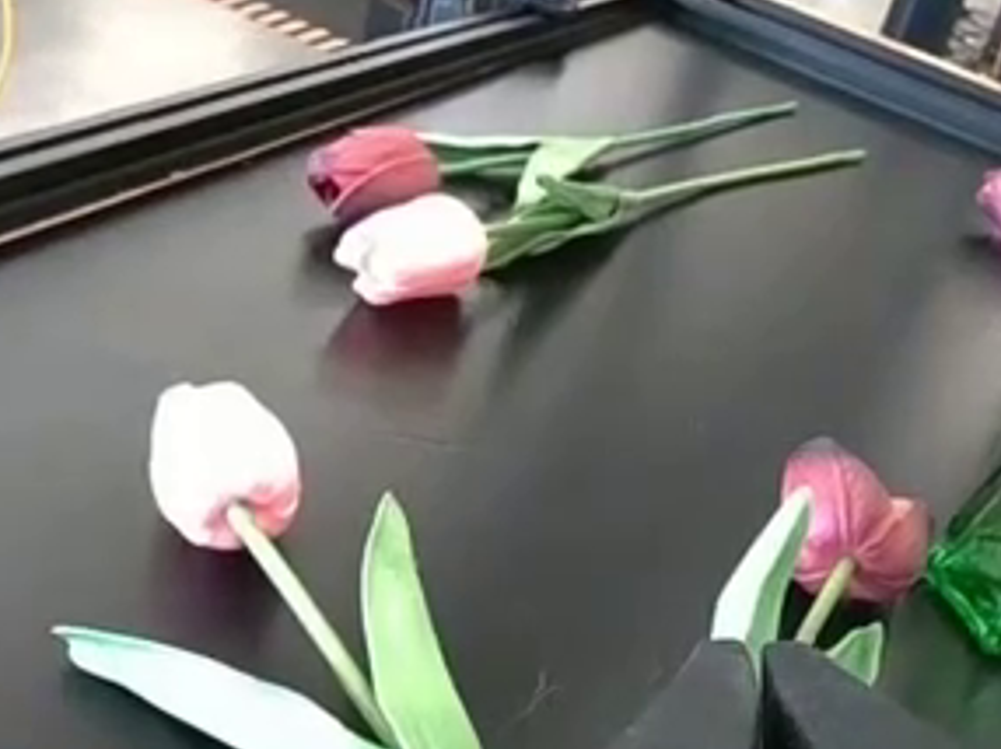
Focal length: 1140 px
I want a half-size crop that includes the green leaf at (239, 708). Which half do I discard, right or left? right
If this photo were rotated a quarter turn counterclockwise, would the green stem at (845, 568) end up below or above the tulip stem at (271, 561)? above
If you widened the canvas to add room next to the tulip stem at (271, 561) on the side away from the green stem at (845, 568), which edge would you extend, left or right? left
